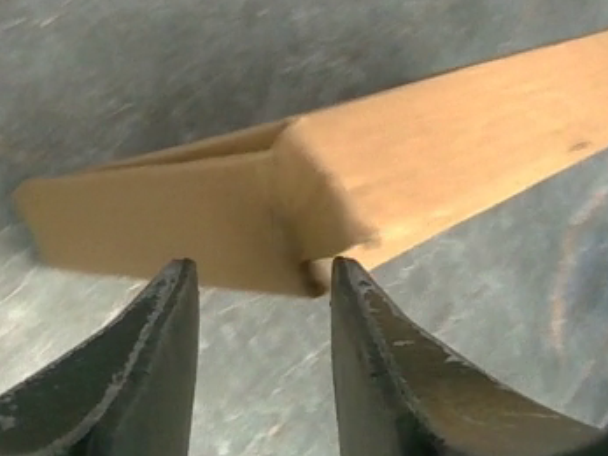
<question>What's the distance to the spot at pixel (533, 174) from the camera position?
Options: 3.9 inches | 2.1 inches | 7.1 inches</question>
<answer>7.1 inches</answer>
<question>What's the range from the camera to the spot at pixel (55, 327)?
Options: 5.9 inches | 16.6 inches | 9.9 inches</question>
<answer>9.9 inches</answer>
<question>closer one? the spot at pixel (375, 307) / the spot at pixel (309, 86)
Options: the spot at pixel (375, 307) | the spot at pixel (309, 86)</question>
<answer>the spot at pixel (375, 307)</answer>
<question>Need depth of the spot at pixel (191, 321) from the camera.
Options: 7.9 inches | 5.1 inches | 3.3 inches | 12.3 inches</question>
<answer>5.1 inches</answer>
